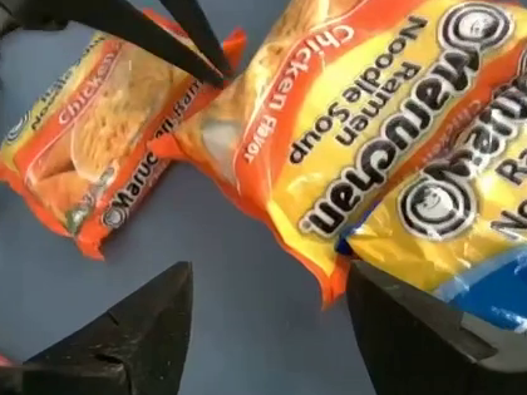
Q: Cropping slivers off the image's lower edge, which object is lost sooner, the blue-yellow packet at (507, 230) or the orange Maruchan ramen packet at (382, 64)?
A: The blue-yellow packet
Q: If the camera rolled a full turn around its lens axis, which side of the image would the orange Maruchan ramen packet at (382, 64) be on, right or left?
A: Right
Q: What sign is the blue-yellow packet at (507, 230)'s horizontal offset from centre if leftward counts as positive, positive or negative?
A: Negative
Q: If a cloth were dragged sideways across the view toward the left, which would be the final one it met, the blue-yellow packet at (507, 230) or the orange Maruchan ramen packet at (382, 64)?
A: The orange Maruchan ramen packet
